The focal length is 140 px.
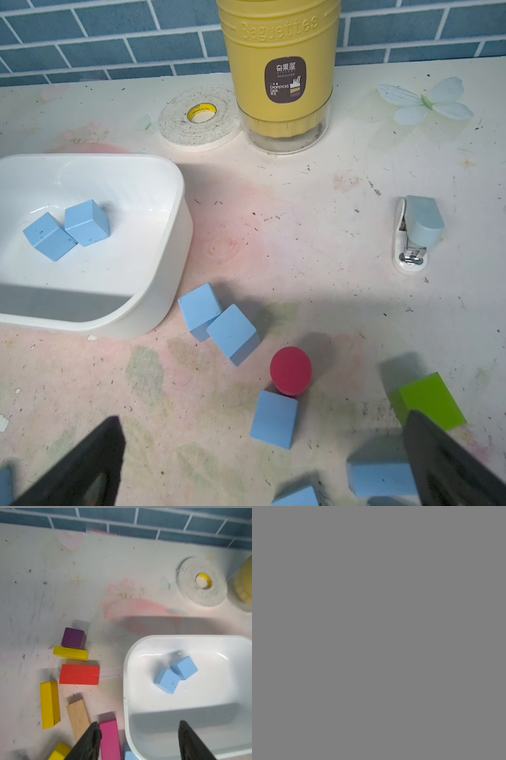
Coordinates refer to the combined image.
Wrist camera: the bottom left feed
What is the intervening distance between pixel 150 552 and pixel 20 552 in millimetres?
285

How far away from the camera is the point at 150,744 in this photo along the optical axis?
0.23 metres

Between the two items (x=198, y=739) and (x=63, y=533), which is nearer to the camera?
(x=198, y=739)

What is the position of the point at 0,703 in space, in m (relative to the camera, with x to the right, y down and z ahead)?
(-0.196, 0.103, 0.236)

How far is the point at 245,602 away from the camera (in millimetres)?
303

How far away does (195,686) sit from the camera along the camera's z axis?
265mm

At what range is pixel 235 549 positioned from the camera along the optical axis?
39.7 cm

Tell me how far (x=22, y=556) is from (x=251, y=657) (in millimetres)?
499

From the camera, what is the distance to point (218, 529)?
343 millimetres

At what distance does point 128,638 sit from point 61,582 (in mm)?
178

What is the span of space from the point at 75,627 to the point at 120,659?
4.12 inches

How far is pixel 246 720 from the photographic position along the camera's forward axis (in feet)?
0.79

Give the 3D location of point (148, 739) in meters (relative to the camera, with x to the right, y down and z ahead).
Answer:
(0.041, 0.173, 0.233)

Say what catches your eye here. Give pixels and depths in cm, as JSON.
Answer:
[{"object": "magenta block", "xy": [110, 737], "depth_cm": 22.1}]

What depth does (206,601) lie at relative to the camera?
0.32 meters

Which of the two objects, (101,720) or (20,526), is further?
(20,526)

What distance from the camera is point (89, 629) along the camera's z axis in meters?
0.29

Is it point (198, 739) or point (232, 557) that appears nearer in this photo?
point (198, 739)
